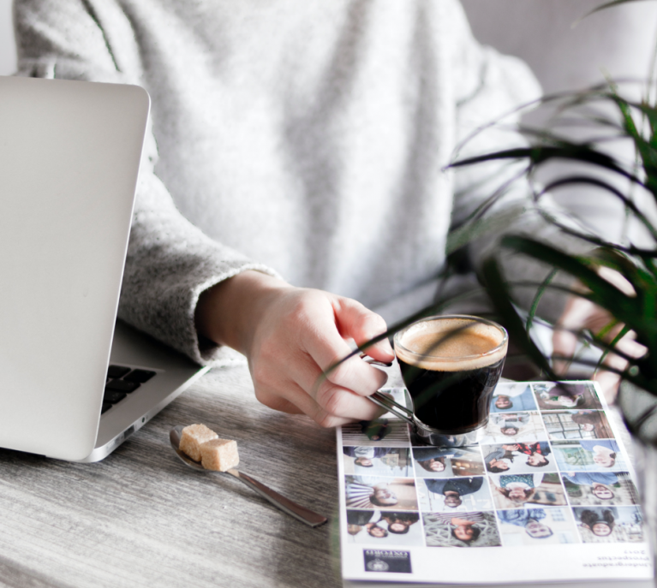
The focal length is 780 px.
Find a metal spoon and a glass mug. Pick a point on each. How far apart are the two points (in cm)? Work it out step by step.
Metal spoon: pixel (253, 484), depth: about 49.6 cm
Glass mug: pixel (448, 377), depth: about 49.4 cm
Gap across the image: about 14.2 cm
Depth gap = 49.6 - 49.4 = 0.2 cm
Total distance = sqrt(gap across the image^2 + depth gap^2) = sqrt(14.2^2 + 0.2^2) = 14.2 cm
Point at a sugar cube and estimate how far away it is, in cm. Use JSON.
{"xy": [195, 439], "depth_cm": 51.7}
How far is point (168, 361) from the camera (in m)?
0.641
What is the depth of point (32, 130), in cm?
50.2
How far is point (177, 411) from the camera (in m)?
0.586
